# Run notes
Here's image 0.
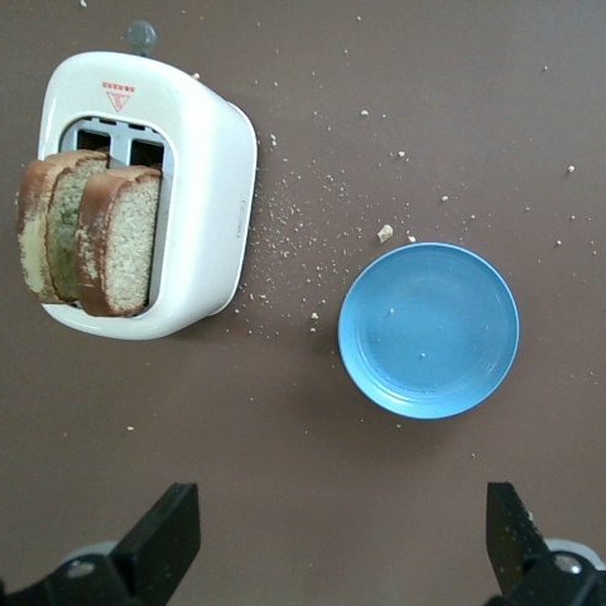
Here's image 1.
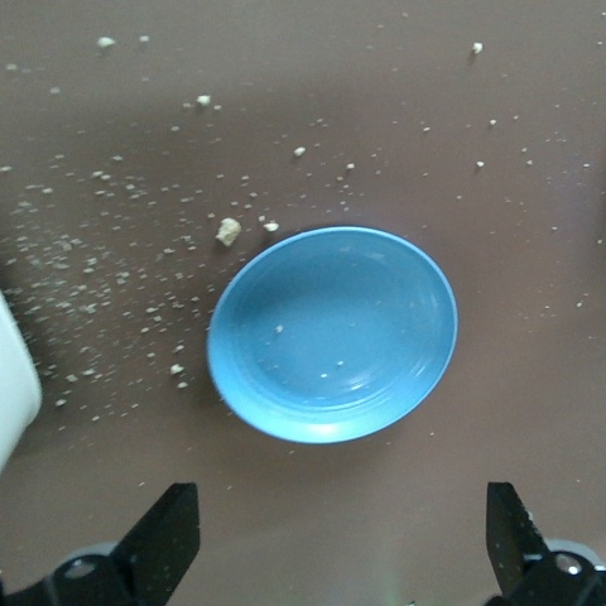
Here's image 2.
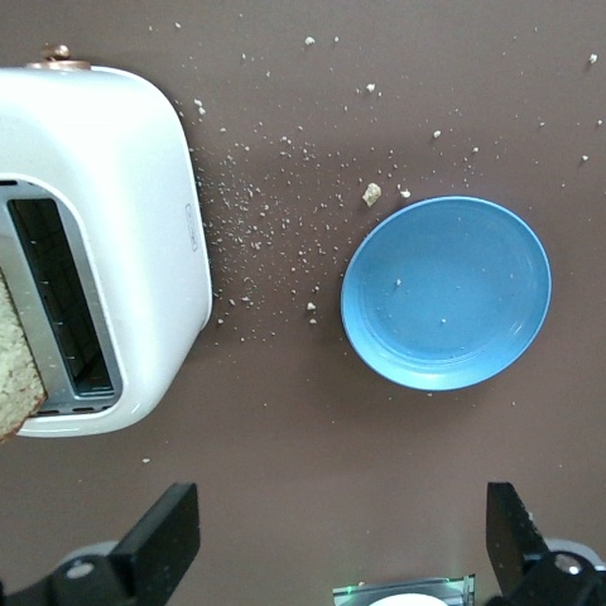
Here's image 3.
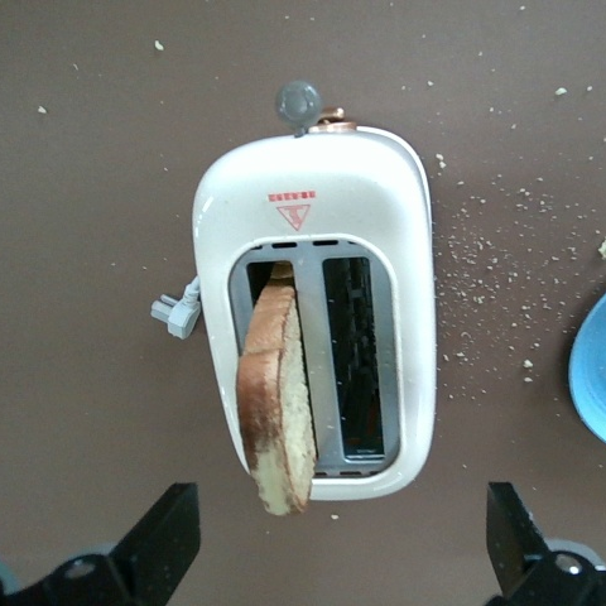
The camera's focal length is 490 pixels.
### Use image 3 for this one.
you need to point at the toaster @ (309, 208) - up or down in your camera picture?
up

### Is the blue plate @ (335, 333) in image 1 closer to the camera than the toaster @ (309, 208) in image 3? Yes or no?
no

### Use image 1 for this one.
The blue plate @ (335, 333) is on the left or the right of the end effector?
left

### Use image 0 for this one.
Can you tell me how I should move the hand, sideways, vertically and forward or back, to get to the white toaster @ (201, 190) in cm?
left 12.7 centimeters; up 13.6 centimeters; forward 23.2 centimeters

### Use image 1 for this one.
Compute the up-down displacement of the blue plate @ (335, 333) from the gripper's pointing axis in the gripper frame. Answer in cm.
up 2.1 centimeters

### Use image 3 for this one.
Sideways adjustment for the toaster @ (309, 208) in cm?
left 2.3 centimeters

